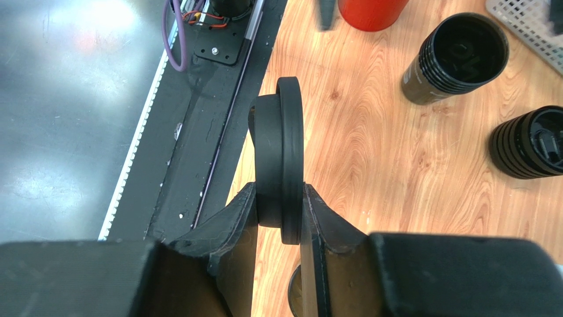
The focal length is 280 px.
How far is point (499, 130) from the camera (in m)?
0.41
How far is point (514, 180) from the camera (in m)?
0.43
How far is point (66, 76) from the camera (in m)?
0.45
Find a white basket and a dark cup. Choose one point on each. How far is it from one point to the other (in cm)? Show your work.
White basket: pixel (520, 13), depth: about 41.6 cm
Dark cup: pixel (460, 60), depth: about 38.5 cm
Gap in the image plane: about 13.5 cm
Depth gap = 41.6 - 38.5 = 3.1 cm
Straight-line distance = sqrt(gap in the image plane^2 + depth gap^2) = sqrt(13.5^2 + 3.1^2) = 13.9 cm
